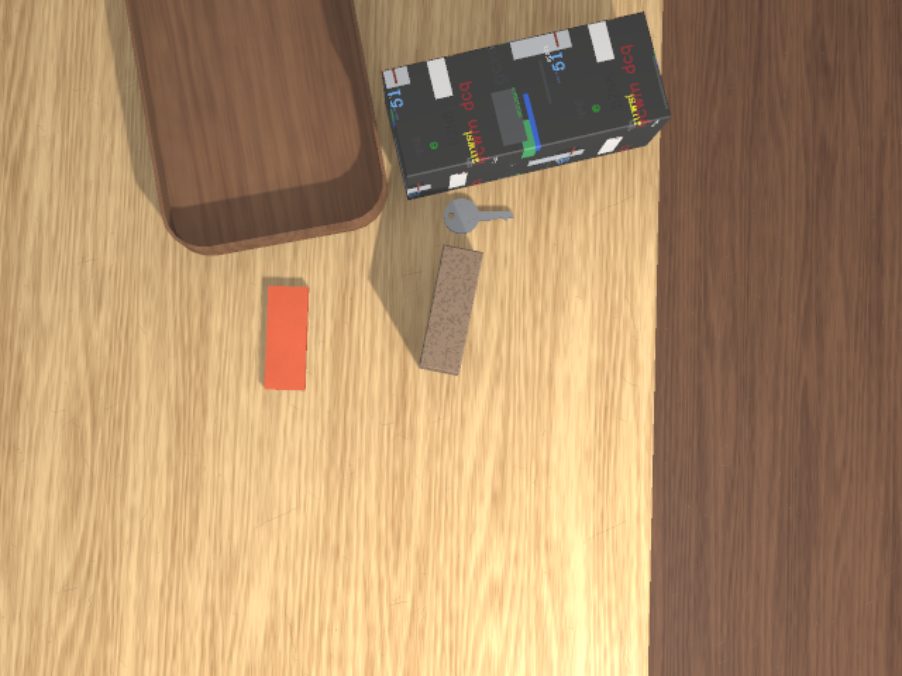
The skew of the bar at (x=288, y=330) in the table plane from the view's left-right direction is 88°.
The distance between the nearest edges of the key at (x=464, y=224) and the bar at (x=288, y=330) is 9.1 cm.
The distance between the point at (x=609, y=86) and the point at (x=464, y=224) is 11.6 cm.
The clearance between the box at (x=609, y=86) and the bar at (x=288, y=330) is 8.0 cm.
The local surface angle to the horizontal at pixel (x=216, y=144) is 0°.
